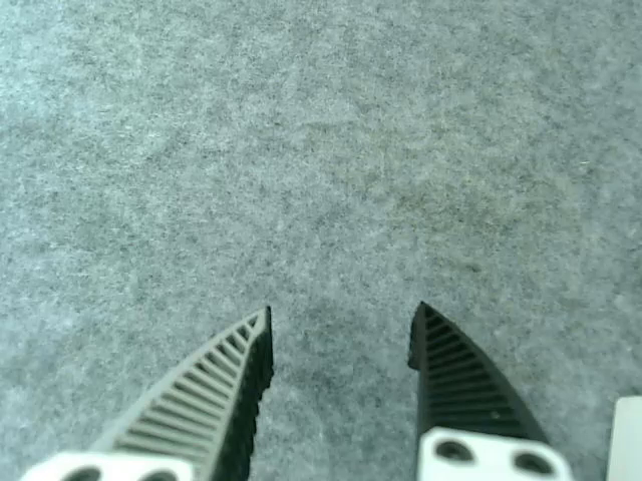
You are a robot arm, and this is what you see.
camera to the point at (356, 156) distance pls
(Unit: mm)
Roughly 192 millimetres.

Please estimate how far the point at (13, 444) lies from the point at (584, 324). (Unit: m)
Roughly 0.210 metres.

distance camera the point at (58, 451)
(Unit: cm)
Roughly 14.9 centimetres.

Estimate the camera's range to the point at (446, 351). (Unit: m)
Roughly 0.107 metres.

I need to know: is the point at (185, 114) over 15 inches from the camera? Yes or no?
No.

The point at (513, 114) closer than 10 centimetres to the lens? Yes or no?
No.

